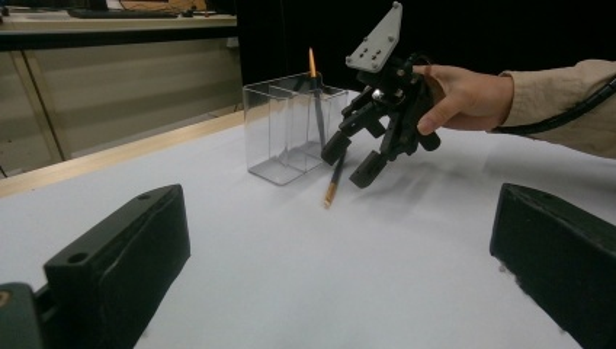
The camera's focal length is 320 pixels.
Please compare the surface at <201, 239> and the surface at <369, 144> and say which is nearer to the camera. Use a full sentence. Of the surface at <201, 239> and the surface at <369, 144>, the one in front from the camera's view is the surface at <201, 239>.
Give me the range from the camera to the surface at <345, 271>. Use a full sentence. The z-distance from the camera to the surface at <345, 271> is 24.6 centimeters.
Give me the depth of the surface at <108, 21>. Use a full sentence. From the lens, the surface at <108, 21> is about 126.1 centimeters away.
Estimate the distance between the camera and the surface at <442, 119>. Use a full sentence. From where the picture was taken, the surface at <442, 119> is about 31.9 centimeters away.
